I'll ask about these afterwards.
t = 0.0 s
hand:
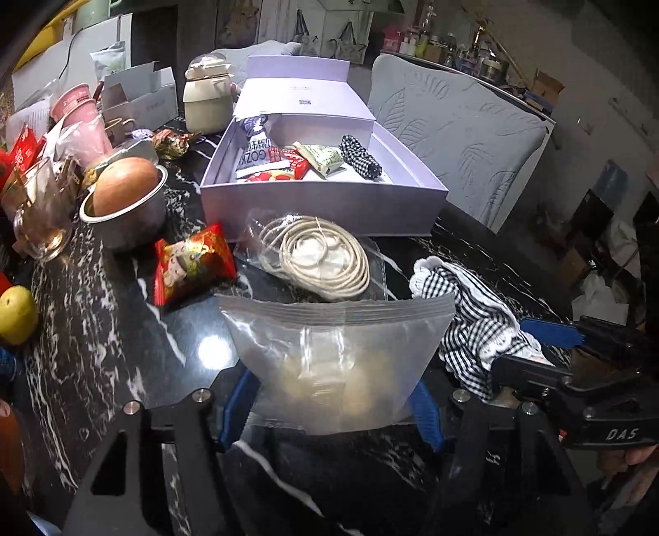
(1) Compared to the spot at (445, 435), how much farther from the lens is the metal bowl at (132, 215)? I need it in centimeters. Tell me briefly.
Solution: Just about 9.9 cm.
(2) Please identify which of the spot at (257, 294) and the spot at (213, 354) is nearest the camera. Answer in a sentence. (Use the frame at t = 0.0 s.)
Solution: The spot at (213, 354) is the nearer one.
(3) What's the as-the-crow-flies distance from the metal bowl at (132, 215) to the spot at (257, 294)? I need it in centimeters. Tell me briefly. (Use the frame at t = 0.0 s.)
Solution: 13.0 cm or so.
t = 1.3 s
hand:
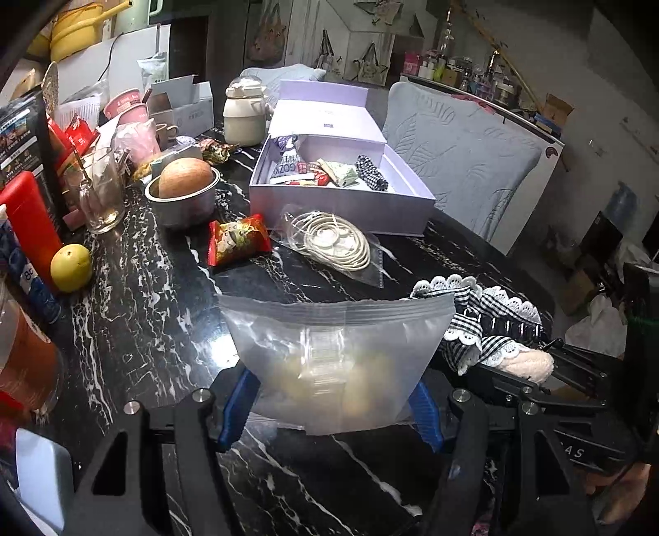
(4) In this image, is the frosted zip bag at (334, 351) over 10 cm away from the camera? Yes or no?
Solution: no
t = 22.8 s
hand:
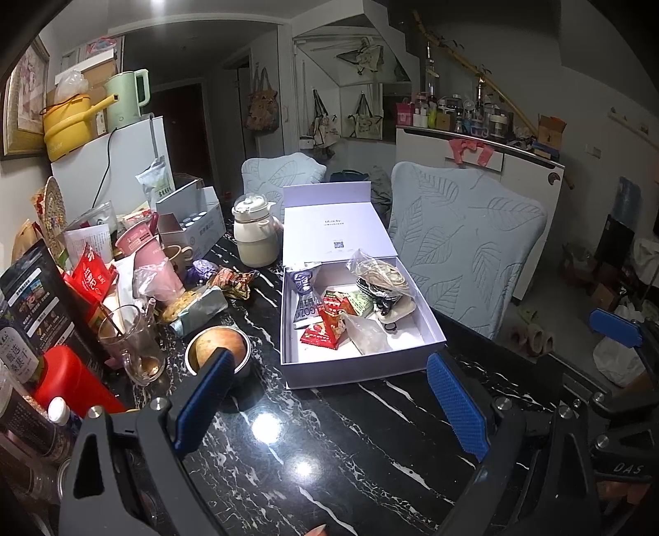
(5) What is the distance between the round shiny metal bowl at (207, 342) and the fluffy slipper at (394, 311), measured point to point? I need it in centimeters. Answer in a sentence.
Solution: My estimate is 27.6 cm.
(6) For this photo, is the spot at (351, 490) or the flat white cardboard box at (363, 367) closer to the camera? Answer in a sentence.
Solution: Pretty sure it's the spot at (351, 490).
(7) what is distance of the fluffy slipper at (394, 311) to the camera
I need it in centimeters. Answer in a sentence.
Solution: Its depth is about 38.4 cm.
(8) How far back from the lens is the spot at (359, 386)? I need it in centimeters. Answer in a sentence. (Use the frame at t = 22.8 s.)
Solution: The camera is 32.6 cm from the spot at (359, 386).
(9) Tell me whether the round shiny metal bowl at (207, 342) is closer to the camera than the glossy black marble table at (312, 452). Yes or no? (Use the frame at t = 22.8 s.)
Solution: no
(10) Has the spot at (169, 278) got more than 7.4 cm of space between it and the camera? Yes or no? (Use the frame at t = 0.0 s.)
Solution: yes
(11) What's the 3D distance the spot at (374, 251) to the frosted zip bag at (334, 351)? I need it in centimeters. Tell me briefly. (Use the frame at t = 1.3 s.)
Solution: 21.6 cm
